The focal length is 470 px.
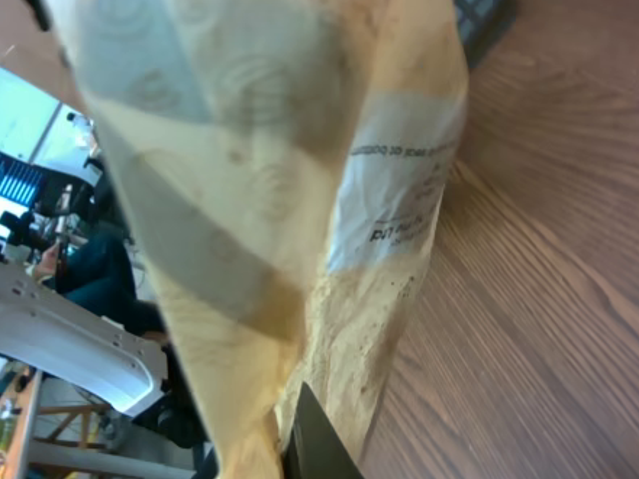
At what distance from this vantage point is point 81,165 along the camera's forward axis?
4.193 meters

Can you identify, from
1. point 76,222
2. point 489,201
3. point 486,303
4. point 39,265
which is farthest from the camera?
point 76,222

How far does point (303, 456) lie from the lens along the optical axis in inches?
2.49

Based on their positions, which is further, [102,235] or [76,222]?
[76,222]

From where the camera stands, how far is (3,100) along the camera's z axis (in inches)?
152.27

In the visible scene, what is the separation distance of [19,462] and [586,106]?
1.575 meters

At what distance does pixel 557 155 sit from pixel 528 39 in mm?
162

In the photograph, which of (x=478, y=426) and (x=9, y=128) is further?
(x=9, y=128)

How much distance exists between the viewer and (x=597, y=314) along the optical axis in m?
0.357

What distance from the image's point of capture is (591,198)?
395 mm

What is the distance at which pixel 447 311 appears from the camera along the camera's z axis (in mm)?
451

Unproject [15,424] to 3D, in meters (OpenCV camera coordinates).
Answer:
(-0.999, 0.610, 1.460)

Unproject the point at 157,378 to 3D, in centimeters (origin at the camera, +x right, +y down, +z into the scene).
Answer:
(-16.2, 13.9, 45.8)

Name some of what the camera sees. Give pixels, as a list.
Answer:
- printed label (402, 193)

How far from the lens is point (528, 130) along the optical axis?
468mm

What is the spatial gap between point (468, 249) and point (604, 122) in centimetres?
15.4

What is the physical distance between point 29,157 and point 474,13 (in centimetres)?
456.6

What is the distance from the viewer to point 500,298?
41.8 centimetres
